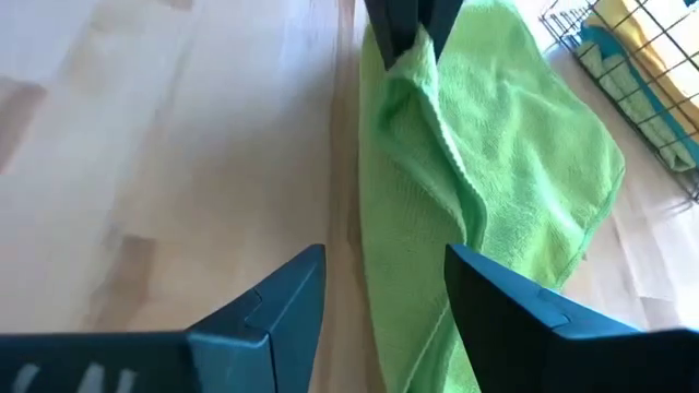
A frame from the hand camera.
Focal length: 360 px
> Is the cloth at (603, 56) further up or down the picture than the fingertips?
The cloth at (603, 56) is further up in the picture.
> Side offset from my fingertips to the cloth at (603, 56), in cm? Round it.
My estimate is 23 cm right.
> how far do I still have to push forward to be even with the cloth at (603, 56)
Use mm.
About 268 mm along the axis.
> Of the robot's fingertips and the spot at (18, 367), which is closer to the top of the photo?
The robot's fingertips are nearer the top of the photo than the spot at (18, 367).
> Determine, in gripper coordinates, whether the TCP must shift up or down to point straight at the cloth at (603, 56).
It's up in the gripper's frame.
